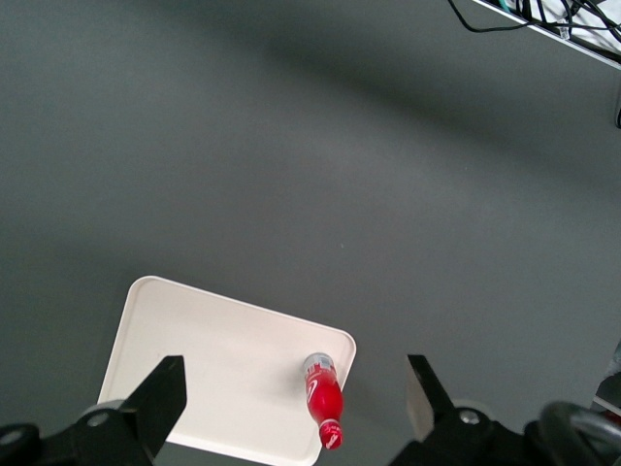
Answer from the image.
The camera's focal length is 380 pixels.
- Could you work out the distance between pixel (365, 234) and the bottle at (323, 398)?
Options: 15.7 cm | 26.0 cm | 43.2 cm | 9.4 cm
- 26.0 cm
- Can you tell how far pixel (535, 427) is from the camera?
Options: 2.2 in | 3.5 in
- 3.5 in
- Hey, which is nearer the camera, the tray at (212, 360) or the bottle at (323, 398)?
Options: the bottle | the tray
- the bottle
